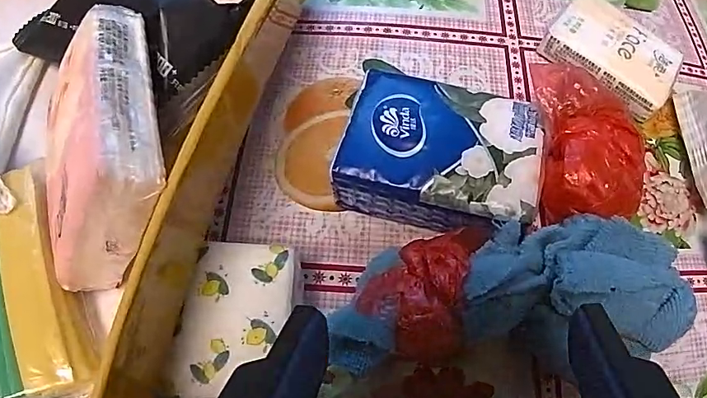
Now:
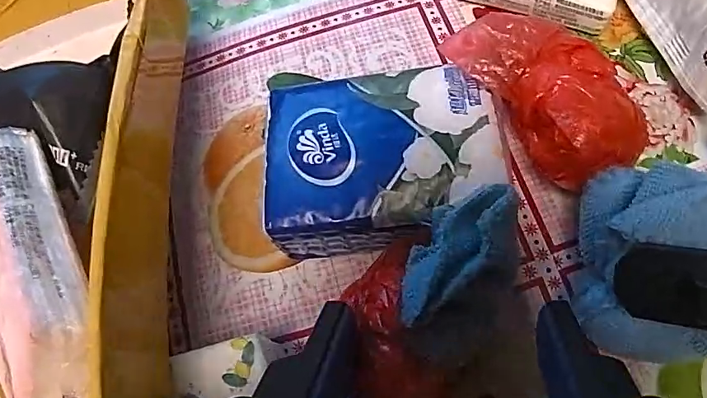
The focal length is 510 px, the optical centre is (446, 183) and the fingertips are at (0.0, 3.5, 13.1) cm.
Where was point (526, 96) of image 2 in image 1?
[557, 134]
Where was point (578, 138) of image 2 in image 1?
[574, 176]
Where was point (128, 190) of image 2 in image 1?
[222, 111]
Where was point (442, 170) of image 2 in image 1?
[488, 175]
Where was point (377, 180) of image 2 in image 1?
[435, 165]
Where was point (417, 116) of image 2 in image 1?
[482, 129]
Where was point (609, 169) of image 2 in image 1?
[587, 215]
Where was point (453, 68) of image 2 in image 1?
[520, 104]
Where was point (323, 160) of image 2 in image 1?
[398, 135]
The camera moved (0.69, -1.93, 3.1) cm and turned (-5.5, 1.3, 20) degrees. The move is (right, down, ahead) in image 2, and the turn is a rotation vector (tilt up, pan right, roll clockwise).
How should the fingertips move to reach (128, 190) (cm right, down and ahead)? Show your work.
In image 1: (222, 111)
Lens distortion: too large to triangulate
Depth: about 11.4 cm
Right of the camera: about -8.3 cm
Down from the camera: about 0.2 cm
Offset = (right, down, depth) - fingertips = (-8.3, 0.2, 11.4) - (0.0, 3.5, 13.1) = (-8.3, -3.3, -1.7) cm
Is that point where the fingertips would close? no
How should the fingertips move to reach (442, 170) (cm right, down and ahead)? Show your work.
In image 1: (488, 175)
Lens distortion: small
Corrected for the turn = (488, 175) rotated by (5.5, -1.3, -20) degrees = (463, 115)
Parallax in y = 115 - 170 = -55 px
Pixels from centre = 115 - 183 = -68 px
Depth = (focal length * move down - pixels from centre * move ahead) / parallax = (510 * (-1.93) - (-68) * 3.1) / (-55) = (-984.3 - (-210.8)) / (-55) = -773.5 / (-55) = 14.1 cm
Right of the camera = (x - centre x) * depth / focal length = (442 - 446) * 14.1 / 510 = -0.1 cm
Down from the camera = (y - centre y) * depth / focal length = (170 - 183) * 14.1 / 510 = -0.4 cm
Offset = (right, down, depth) - fingertips = (-0.1, -0.4, 14.1) - (0.0, 3.5, 13.1) = (-0.1, -3.9, 1.0) cm
Is that point where the fingertips would close? no
